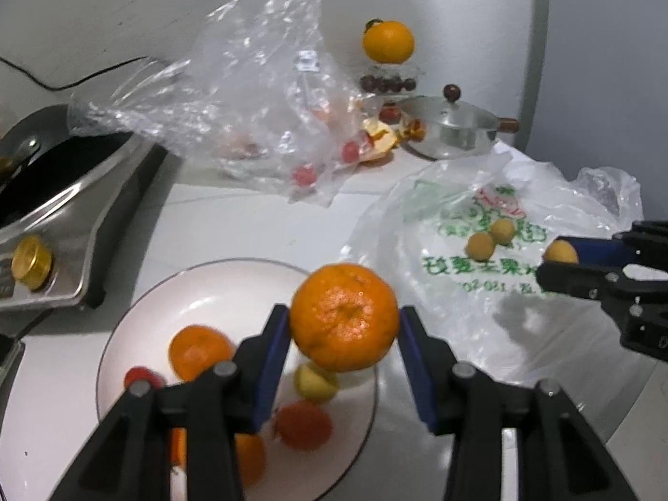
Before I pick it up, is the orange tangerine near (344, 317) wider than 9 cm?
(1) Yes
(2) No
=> 2
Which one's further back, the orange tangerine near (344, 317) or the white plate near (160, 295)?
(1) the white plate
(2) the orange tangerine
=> 1
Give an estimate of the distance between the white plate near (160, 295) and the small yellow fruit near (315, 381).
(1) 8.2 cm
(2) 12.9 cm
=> 2
